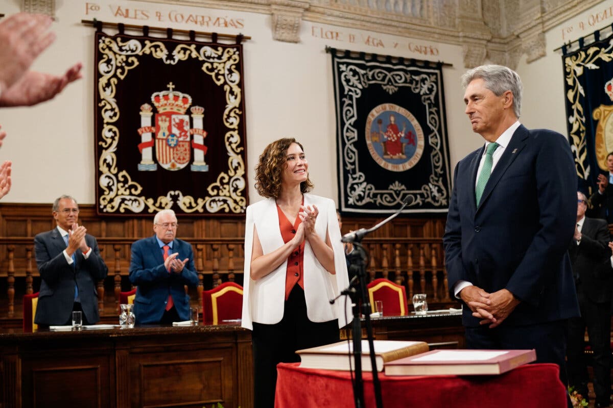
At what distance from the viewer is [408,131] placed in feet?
29.6

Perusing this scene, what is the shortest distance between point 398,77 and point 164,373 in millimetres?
6311

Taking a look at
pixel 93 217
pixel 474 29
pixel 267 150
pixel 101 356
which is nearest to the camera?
pixel 267 150

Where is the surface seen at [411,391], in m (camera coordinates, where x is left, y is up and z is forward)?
(-0.22, -0.39, 1.34)

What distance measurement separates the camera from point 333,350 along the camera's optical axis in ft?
4.92

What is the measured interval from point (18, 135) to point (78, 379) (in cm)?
440

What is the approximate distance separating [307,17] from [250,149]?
2.03 metres

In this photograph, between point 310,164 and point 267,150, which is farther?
point 310,164

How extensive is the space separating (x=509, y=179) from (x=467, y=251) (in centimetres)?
26

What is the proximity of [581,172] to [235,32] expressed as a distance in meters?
4.81

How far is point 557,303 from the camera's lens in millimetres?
1883

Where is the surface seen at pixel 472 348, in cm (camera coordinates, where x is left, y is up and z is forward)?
(-52, -46, 201)

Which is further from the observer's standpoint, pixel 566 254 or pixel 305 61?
pixel 305 61

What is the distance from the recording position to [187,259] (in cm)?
468

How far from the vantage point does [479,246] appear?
1996 millimetres

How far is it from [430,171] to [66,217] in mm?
5373

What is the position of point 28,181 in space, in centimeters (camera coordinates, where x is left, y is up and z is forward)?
(315, 25, 724)

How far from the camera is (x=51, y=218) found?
7.31 metres

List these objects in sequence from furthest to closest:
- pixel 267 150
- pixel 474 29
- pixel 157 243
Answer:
pixel 474 29, pixel 157 243, pixel 267 150

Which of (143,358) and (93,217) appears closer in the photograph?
(143,358)

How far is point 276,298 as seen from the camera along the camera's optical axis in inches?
95.0

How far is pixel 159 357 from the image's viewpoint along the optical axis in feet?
12.5

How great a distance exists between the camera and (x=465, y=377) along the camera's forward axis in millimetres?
1337
